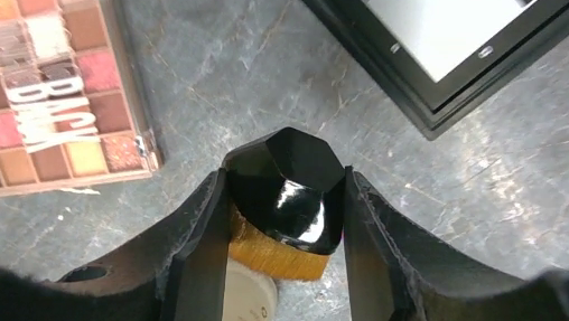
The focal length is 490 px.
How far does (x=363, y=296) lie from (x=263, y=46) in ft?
0.424

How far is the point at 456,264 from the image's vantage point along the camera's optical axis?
3.13 inches

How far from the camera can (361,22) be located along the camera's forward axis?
159mm

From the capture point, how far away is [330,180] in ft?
0.456

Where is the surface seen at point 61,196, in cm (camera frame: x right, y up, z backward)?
(-11.3, -1.8, -24.8)

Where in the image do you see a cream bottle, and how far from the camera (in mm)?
[246,317], 209 mm

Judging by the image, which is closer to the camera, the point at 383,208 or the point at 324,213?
the point at 383,208

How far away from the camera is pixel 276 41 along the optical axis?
203mm

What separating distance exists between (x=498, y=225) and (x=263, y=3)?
5.56 inches

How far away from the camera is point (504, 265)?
22.1 cm

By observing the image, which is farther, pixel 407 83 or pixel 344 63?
pixel 344 63

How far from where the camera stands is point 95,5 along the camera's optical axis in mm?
204

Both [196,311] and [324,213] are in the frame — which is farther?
[324,213]

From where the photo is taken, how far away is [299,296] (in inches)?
9.66

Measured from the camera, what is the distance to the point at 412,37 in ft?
0.518

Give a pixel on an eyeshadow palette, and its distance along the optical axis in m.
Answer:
(20, 71), 0.219 m

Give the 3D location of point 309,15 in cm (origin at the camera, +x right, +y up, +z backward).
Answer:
(1.1, 6.0, -19.6)

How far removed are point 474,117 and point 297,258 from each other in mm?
104

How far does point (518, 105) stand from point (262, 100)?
0.351ft
